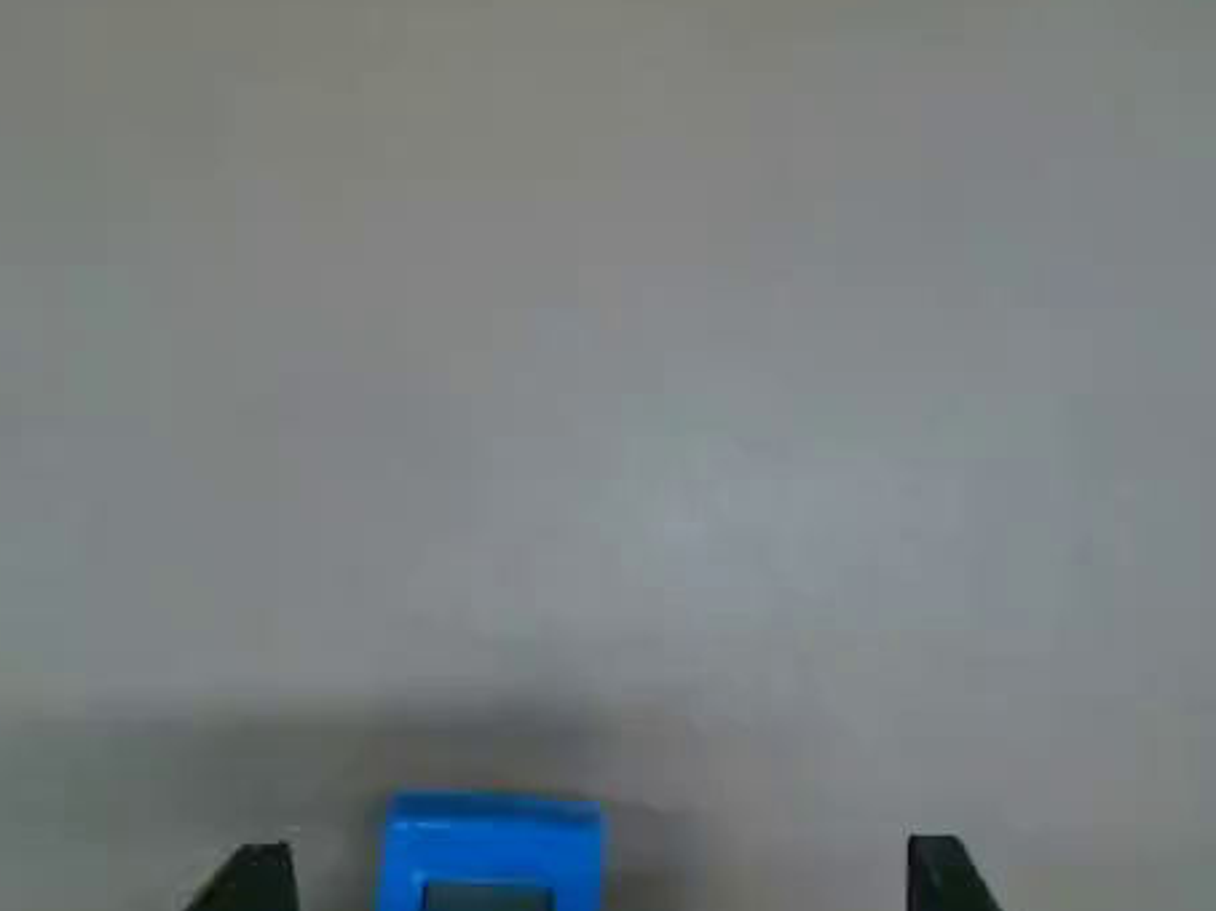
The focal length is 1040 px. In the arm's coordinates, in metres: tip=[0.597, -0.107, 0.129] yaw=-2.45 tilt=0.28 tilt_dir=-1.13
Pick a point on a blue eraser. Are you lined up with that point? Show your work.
Blue eraser: pixel (488, 880)
Where the gripper would land: (606, 759)
Error right in the image ≈ -0.028 m
Error up in the image ≈ -0.024 m
Image right, in the arm's axes = (cos(yaw), sin(yaw)) = (cos(-2.45), sin(-2.45)) = (-0.770, -0.638)
Image up, in the arm's axes = (-sin(yaw), cos(yaw)) = (0.638, -0.770)
Move = error right × image right + error up × image up = -0.028 × (-0.770, -0.638) + (-0.024) × (0.638, -0.770) = (0.006, 0.036) m
New position = tip + move = (0.597, -0.107) + (0.006, 0.036) = (0.603, -0.071) m
Distance to move = √(0.006² + 0.036²) = 0.036 m
Lined up (within 0.02 m)? 0.036 ≥ 0.02, so no
